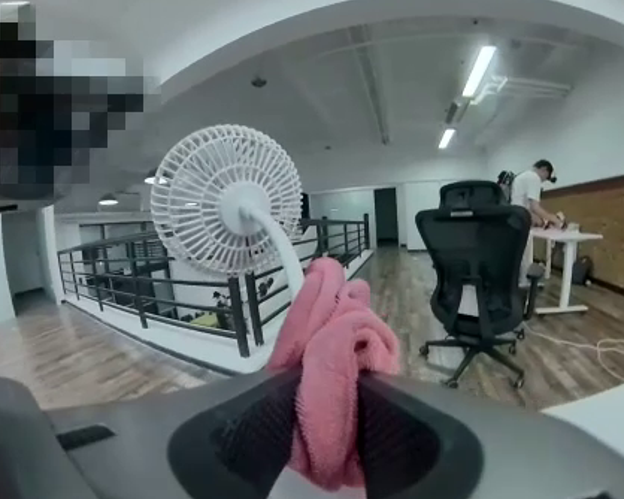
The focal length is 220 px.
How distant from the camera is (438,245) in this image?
97.3 centimetres

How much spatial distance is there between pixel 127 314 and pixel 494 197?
3.390 meters

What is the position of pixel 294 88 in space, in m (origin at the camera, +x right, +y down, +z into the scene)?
(-0.328, -2.658, 3.277)

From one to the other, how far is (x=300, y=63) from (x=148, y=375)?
12.849 feet

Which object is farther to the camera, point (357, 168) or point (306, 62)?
point (357, 168)

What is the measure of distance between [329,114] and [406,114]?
5.453 ft

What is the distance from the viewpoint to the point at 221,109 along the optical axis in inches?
143.72

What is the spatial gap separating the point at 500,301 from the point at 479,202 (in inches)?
18.80

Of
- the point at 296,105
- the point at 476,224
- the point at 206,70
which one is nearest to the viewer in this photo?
the point at 476,224

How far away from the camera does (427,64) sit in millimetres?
2532

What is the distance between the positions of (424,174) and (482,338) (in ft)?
16.820

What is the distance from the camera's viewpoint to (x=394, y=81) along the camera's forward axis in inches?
120.21

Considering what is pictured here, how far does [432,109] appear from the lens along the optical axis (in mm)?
3791

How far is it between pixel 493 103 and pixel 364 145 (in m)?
3.149

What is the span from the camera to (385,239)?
5.575m

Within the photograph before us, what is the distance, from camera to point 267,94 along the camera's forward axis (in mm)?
3399

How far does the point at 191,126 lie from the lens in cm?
400.7

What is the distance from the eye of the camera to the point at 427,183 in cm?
500.3

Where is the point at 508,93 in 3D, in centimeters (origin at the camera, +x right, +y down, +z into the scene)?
(263.8, -219.0, 203.7)

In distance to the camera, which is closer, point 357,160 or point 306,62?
point 306,62

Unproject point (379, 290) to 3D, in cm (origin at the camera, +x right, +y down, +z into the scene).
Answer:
(86.7, 52.9, 275.7)

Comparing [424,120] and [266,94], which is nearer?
[266,94]

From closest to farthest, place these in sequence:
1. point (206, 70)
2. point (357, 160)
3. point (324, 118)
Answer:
point (206, 70), point (324, 118), point (357, 160)
